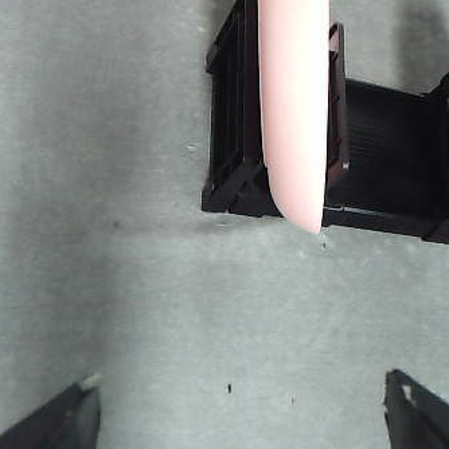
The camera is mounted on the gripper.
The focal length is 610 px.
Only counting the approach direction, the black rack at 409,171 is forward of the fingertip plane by 351 millimeters.
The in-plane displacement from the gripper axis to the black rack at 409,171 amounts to 125 millimeters right and 39 millimeters down.
